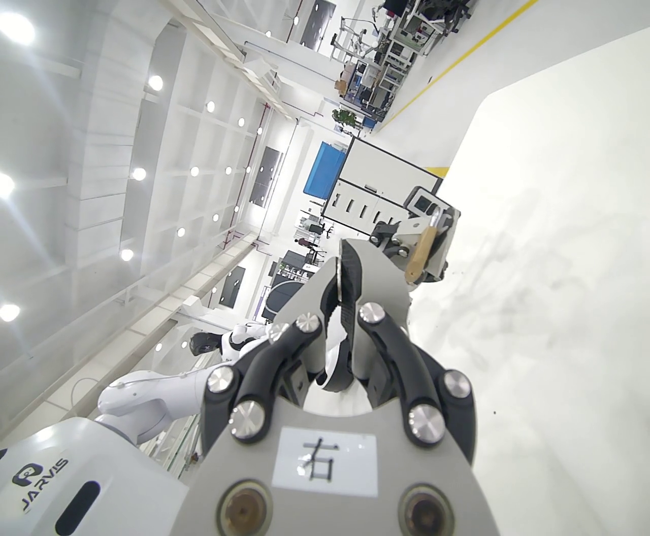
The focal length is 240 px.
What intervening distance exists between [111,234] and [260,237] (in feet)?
11.077

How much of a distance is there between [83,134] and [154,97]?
120.9cm

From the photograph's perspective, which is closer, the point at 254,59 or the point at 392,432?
the point at 392,432

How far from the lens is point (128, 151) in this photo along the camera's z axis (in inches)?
127.74

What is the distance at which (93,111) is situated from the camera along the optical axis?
8.686 ft

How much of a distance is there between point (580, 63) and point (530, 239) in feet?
0.818

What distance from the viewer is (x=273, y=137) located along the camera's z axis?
6154mm

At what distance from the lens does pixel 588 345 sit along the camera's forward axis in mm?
198

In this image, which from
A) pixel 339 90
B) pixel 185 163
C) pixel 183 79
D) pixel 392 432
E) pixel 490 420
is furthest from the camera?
pixel 339 90

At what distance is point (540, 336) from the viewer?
24.3cm

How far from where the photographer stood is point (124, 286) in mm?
3982

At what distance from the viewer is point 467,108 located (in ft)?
6.877

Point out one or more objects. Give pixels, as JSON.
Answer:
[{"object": "key", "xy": [339, 288]}]

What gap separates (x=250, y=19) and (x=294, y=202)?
12.435 feet

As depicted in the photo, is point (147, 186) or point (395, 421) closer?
point (395, 421)

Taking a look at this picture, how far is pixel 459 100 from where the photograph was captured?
7.659 ft

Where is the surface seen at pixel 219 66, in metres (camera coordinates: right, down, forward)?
(-2.086, -3.566, 4.344)

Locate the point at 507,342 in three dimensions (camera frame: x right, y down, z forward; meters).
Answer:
(0.206, 0.100, 0.278)
